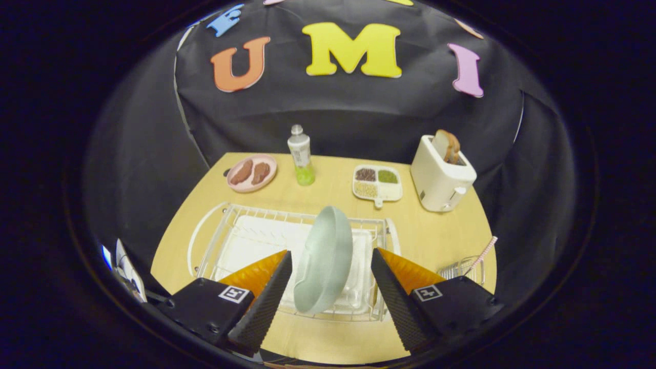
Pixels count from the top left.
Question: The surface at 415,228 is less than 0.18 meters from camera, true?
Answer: Nope

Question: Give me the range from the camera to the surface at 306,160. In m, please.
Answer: Looks like 0.459 meters.

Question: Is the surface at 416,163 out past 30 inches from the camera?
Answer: Nope

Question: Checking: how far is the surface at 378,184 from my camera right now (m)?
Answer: I'd estimate 0.534 meters.

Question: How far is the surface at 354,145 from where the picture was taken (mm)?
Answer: Close to 682 millimeters.

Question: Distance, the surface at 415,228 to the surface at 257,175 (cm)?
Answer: Roughly 57.1 centimeters.

